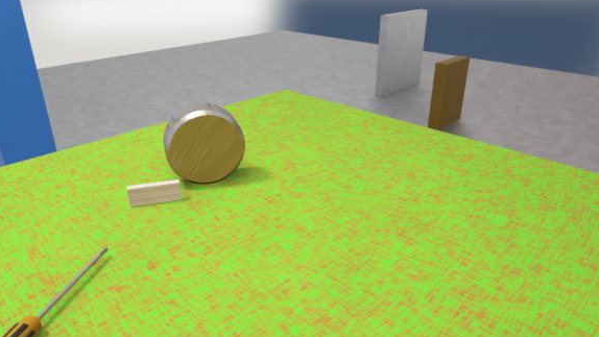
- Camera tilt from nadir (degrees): 65
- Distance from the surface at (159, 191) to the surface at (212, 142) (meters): 0.074
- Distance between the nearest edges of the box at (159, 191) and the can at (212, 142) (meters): 0.018
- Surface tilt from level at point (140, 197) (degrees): 90
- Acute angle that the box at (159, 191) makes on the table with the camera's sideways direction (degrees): 17
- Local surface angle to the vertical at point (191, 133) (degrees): 0
